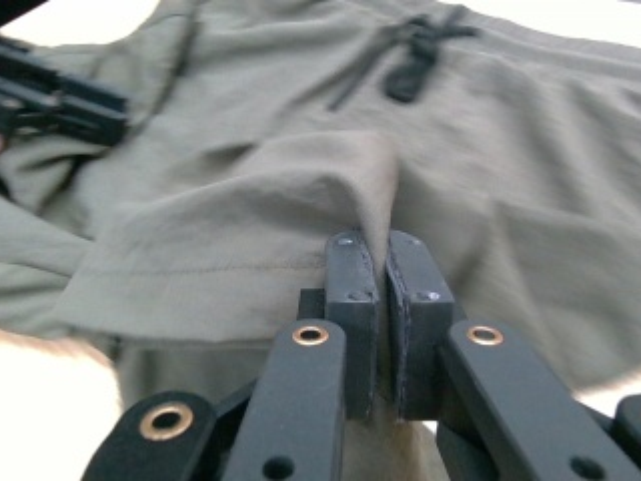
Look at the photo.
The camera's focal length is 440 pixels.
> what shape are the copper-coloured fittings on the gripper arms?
They are round rings.
> Find the depth of the shorts seen at (513, 151). (Unit: centimeters)
24.2
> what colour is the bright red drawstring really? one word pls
Black
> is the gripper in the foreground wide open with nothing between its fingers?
No, its fingers are closed on a fold of fabric.
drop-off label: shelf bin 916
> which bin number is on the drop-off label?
The drop-off label says bin 916.
